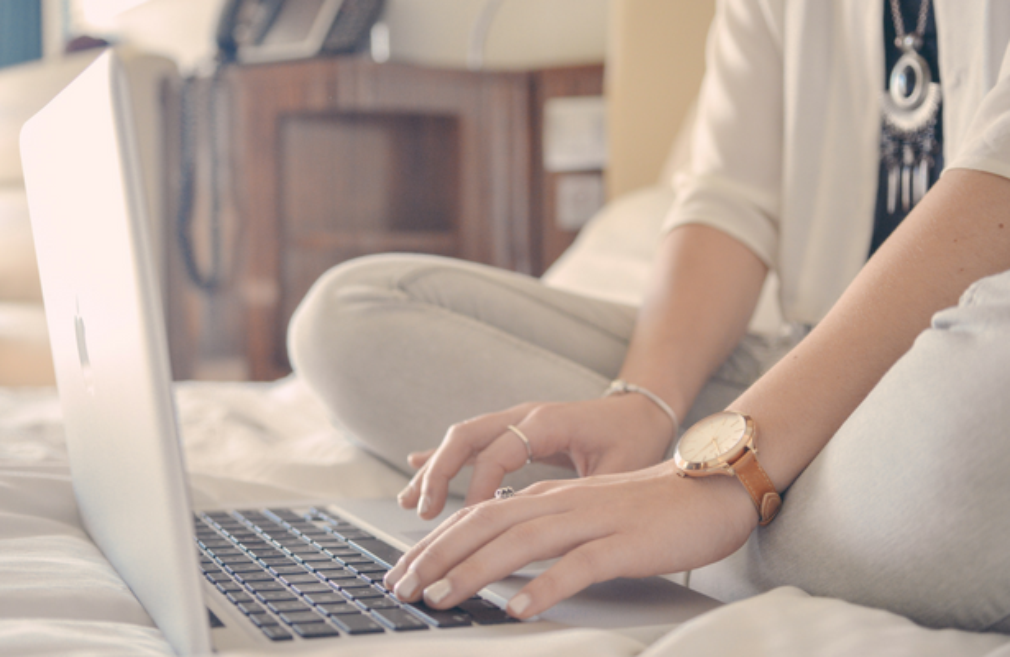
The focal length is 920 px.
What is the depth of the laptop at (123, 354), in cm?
41.9
